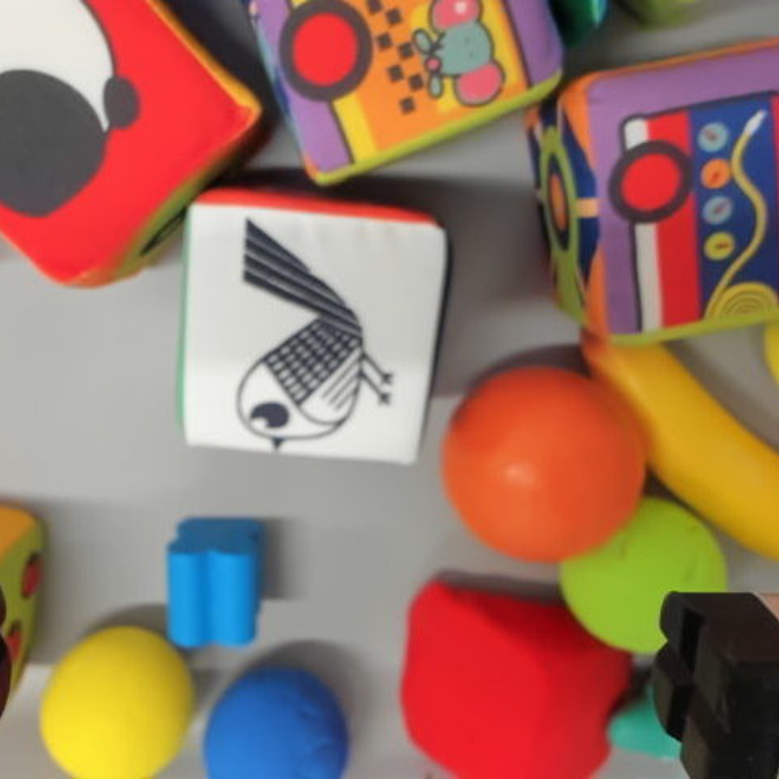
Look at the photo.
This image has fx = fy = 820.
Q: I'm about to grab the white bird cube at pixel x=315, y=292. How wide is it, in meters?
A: 0.078 meters
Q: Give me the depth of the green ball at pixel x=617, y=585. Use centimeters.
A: 30.5 centimeters
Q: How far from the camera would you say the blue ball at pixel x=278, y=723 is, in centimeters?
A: 32.8 centimeters
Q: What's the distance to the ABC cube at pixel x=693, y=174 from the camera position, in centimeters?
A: 23.8 centimeters
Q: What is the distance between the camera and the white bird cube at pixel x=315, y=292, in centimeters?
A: 25.0 centimeters
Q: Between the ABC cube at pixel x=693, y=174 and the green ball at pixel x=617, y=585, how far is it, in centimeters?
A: 15.0 centimeters
